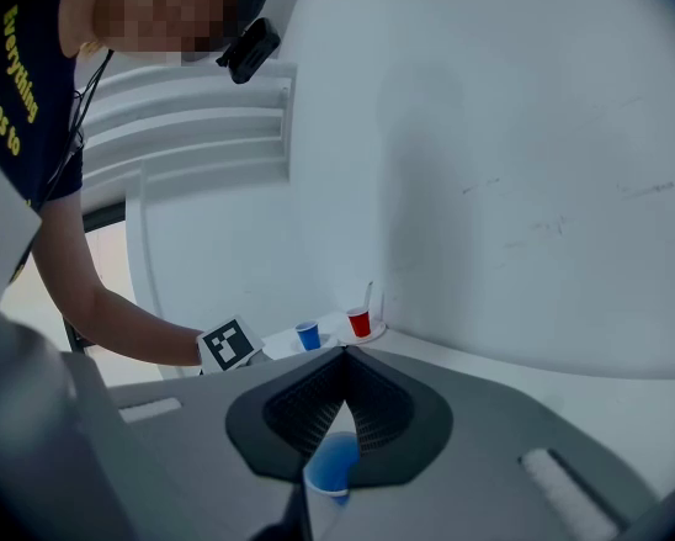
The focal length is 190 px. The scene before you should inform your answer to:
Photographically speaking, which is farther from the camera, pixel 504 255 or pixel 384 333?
pixel 384 333

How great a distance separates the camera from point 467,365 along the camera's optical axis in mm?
292

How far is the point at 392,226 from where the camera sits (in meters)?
0.444

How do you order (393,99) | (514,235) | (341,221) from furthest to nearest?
(341,221) > (393,99) > (514,235)

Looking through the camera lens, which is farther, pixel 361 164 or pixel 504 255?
pixel 361 164

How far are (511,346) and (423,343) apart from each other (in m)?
0.207

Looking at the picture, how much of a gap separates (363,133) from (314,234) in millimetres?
562

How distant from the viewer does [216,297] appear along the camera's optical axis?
964 mm

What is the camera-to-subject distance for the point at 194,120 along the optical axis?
0.767 metres

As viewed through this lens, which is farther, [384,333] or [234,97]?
[234,97]

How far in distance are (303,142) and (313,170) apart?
191mm

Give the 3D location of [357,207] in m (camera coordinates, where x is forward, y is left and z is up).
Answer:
(0.551, -0.062, 0.194)

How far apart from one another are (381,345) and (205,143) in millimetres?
1495

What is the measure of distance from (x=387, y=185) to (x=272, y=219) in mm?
870

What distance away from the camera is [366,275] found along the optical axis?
1.990ft

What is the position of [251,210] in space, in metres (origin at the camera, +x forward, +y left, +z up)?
(1.056, 0.530, 0.363)

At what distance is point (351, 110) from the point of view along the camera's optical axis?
0.436m

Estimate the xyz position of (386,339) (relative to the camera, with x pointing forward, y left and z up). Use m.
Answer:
(0.497, -0.134, -0.194)

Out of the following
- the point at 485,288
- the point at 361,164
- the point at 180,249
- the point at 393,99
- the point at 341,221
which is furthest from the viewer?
the point at 180,249

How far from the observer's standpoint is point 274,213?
1.106 meters

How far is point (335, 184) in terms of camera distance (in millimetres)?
629

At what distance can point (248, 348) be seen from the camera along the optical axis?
24.5 cm

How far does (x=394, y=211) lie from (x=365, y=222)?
5.06 inches
